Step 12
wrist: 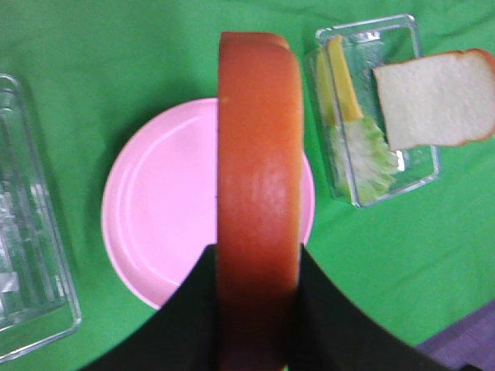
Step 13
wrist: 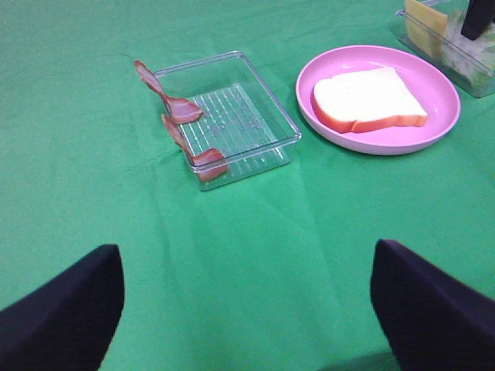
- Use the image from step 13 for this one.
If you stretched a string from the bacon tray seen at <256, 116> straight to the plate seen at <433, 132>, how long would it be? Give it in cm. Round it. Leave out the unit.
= 23
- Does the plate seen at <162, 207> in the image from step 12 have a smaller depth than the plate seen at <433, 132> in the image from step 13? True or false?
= true
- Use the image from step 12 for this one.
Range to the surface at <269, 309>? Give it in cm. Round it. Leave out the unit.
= 9
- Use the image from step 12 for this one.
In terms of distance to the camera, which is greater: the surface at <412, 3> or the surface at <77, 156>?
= surface at <412, 3>
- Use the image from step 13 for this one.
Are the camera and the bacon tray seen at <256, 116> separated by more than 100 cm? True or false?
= false
